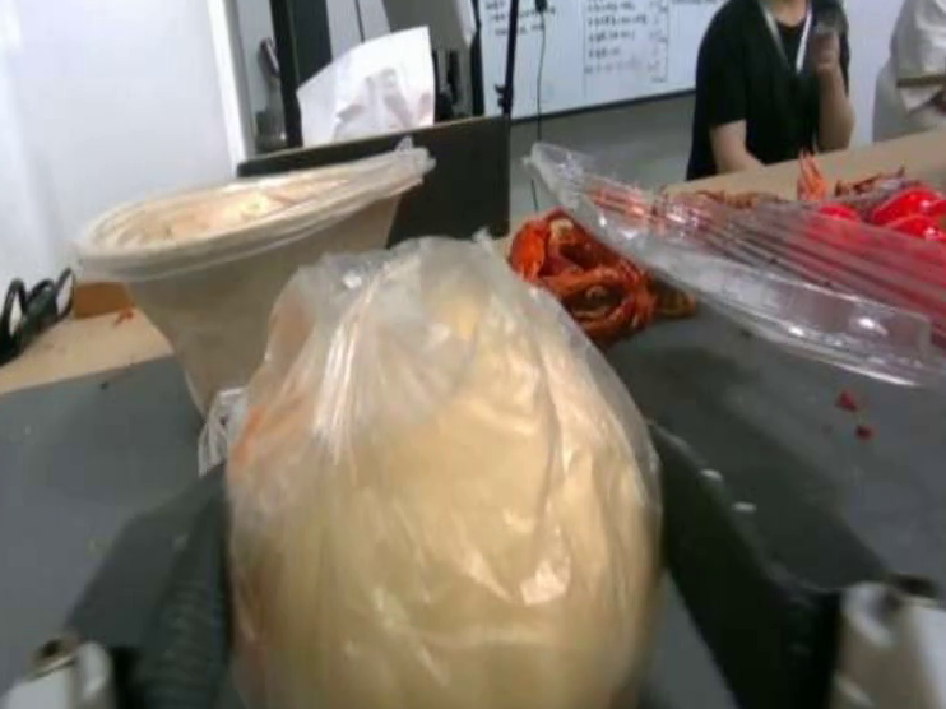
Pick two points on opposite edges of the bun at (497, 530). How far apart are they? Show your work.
Physical span ≈ 8.1 cm
Opposite edges: (228, 530), (659, 530)
Apparent span = 659 - 228 = 431 px
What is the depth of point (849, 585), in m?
0.084
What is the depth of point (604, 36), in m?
2.432
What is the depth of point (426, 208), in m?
0.522
